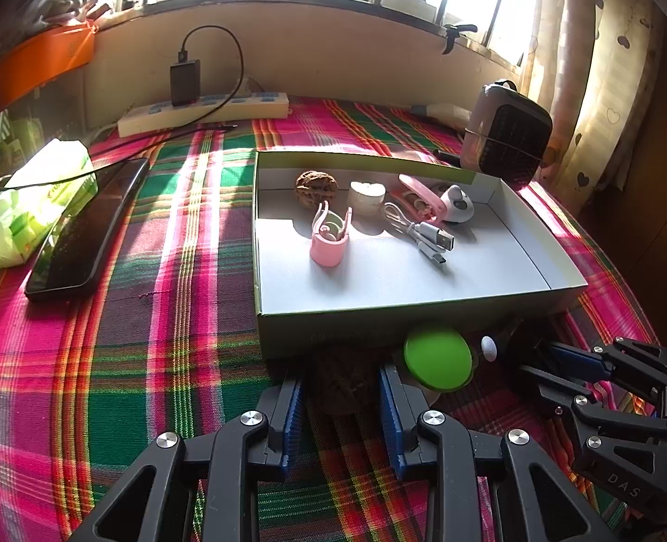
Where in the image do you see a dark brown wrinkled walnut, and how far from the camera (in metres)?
(341, 384), 0.104 metres

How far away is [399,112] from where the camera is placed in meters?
0.50

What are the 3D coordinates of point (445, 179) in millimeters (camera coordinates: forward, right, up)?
(243, 103, 87)

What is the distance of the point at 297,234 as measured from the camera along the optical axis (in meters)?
0.19

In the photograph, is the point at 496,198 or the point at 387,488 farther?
the point at 496,198

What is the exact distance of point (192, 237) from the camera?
0.18 metres

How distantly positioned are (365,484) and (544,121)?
403 mm

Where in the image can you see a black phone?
(83, 236)

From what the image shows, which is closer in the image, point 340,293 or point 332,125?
point 340,293

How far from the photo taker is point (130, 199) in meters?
0.19

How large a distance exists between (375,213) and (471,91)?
1.806 feet

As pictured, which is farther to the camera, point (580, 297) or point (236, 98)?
point (236, 98)

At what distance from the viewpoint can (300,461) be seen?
98 millimetres

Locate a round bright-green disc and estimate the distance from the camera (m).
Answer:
[438,358], 0.107 m

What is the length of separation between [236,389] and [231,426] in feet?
0.15

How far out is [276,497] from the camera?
86mm

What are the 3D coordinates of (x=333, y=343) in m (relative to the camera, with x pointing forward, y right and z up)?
(0.122, 0.000, -0.032)

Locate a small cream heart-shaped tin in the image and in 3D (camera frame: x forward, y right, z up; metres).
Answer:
[367,197], at (0.202, 0.024, 0.054)

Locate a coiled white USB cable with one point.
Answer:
(420,231)

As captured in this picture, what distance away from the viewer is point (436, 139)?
418mm

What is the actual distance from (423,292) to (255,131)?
0.27 m

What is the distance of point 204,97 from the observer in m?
0.34
